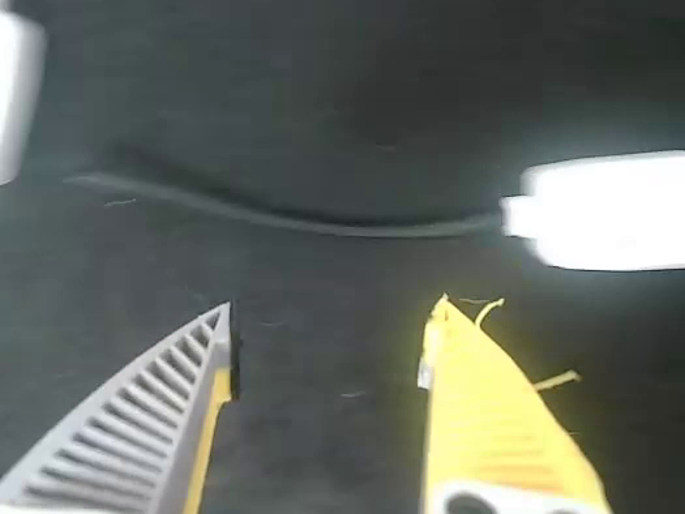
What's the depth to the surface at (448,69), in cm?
17.0
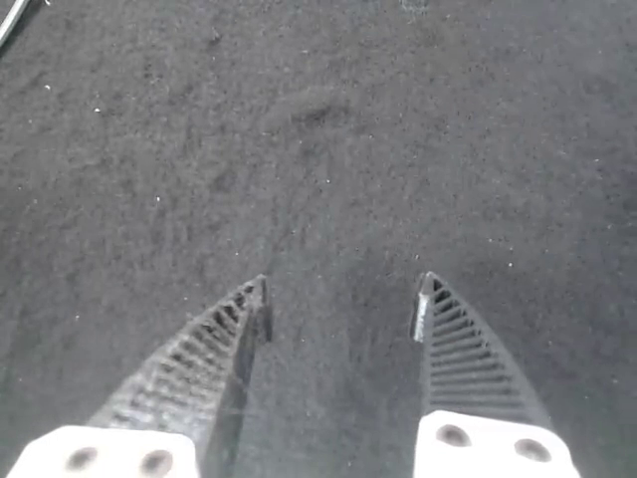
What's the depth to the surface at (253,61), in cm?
18.2
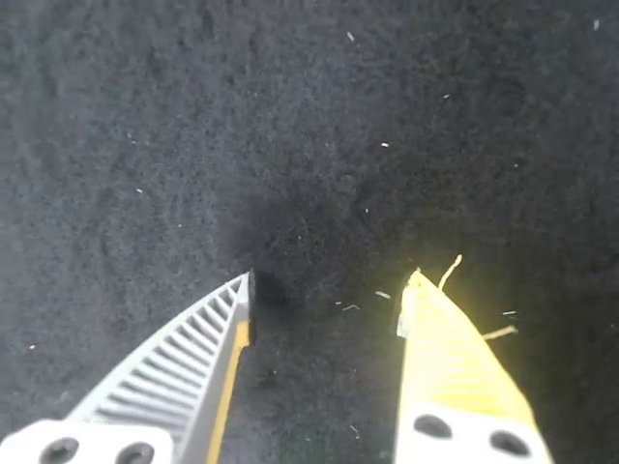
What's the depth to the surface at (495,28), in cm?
11.1
